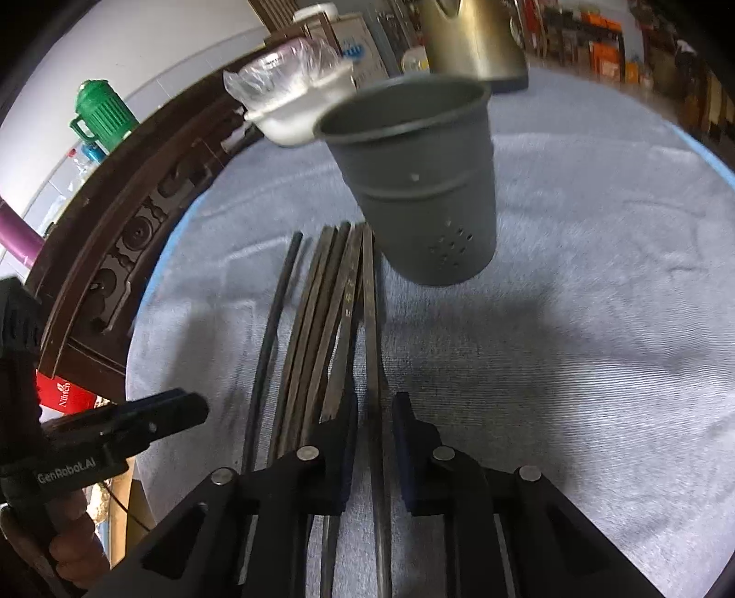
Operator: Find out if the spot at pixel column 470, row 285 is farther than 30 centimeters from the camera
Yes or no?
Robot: No
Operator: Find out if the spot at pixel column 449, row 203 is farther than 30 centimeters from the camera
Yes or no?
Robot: No
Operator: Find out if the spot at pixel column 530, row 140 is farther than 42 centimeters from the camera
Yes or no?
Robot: No
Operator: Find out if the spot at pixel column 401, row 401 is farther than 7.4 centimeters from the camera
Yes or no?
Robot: Yes
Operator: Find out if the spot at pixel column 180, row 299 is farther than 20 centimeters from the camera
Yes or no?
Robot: Yes
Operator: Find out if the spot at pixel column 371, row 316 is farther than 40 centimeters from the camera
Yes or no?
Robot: No
